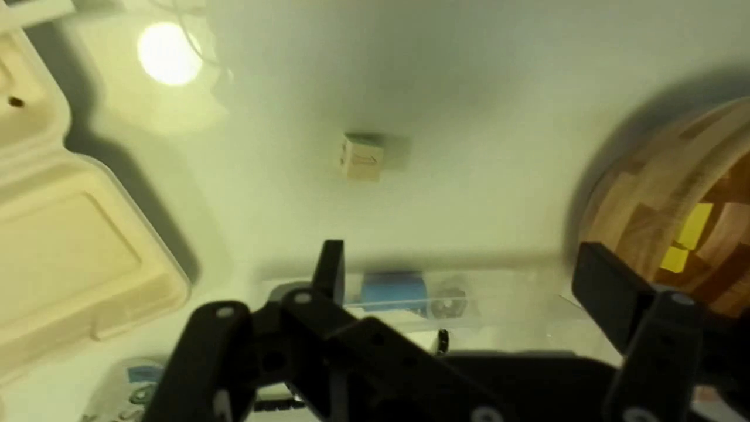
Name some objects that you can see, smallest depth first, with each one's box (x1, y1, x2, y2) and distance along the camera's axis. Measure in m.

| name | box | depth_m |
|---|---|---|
| small wooden block | [340, 136, 384, 181] | 0.350 |
| white foam takeout container | [0, 30, 190, 384] | 0.354 |
| wooden bowl | [580, 98, 750, 316] | 0.355 |
| blue cylindrical object | [360, 273, 428, 314] | 0.425 |
| clear plastic box | [344, 268, 619, 363] | 0.508 |

